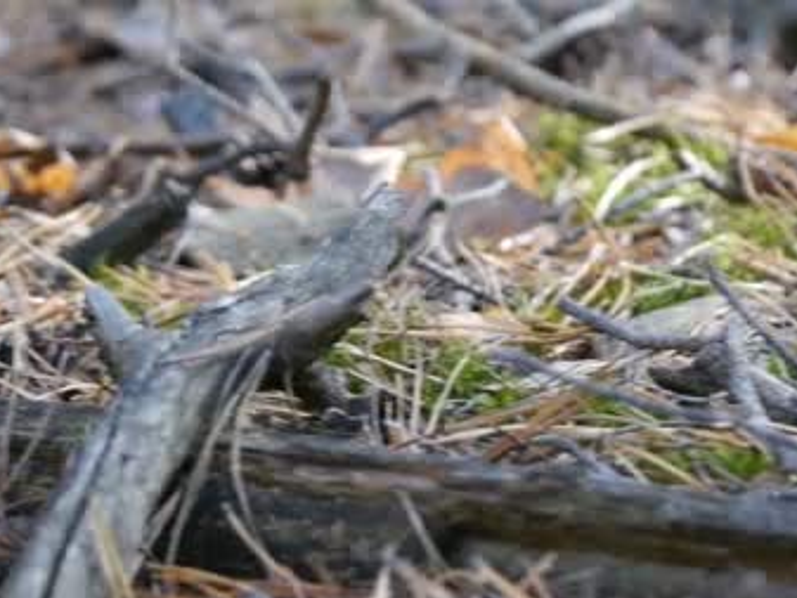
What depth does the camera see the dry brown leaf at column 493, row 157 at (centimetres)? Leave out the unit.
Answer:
99.8
